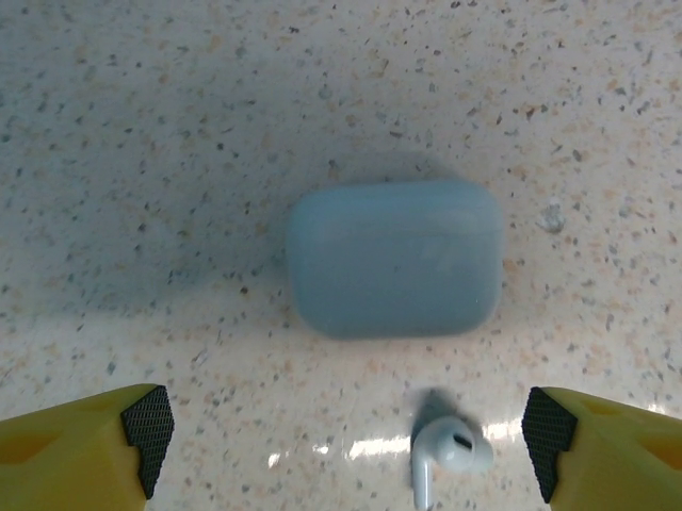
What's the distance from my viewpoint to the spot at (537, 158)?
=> Roughly 0.123 m
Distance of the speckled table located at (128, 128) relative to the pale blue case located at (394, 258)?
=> Roughly 0.093 m
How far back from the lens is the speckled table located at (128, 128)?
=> Roughly 0.129 m
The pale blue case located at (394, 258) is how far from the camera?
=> Roughly 0.110 m
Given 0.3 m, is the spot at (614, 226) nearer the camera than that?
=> Yes
